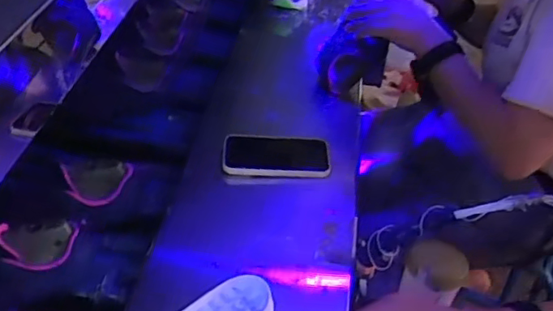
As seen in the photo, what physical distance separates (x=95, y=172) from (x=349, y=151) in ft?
1.193

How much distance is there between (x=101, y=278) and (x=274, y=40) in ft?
2.195

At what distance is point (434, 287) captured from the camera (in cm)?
72.1

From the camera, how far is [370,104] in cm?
182.4

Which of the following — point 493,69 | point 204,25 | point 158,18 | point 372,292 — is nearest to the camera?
point 372,292

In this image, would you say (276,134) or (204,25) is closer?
(276,134)

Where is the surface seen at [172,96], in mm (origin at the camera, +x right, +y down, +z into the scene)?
(-183, -103, 1006)

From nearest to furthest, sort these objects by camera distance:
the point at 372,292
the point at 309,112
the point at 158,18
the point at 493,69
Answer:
the point at 372,292
the point at 493,69
the point at 309,112
the point at 158,18

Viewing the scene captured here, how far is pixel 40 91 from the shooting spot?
1.107 m

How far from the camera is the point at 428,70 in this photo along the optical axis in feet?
2.854

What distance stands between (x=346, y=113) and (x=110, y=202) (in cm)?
39.6

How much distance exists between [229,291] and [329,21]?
69.2 cm

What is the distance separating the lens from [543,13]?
0.771m

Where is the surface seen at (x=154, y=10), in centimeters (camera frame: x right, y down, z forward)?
(-22.5, -26.8, 105.3)

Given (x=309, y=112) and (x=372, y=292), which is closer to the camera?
(x=372, y=292)

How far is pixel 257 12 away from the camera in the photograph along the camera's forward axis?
1205 mm

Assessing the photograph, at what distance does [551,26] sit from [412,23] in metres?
0.217

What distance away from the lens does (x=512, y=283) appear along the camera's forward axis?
3.708 feet

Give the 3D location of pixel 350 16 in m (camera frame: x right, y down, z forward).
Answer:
(0.121, -0.227, 0.933)

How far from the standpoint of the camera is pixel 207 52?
1.140m

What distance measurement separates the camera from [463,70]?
0.879 meters

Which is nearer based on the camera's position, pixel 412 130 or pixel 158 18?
pixel 158 18

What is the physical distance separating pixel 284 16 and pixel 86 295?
73.5 cm
